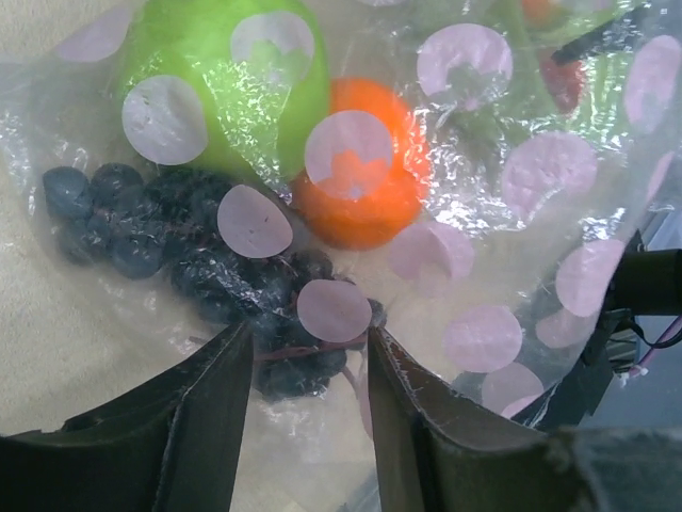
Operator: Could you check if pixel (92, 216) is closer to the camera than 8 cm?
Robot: no
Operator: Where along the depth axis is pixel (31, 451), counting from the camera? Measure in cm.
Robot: 4.0 cm
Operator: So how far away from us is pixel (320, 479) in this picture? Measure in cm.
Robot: 23.6 cm
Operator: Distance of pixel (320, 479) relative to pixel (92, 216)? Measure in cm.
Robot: 16.9 cm
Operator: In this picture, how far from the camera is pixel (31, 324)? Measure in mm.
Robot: 161 mm
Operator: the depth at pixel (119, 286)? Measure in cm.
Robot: 17.8 cm
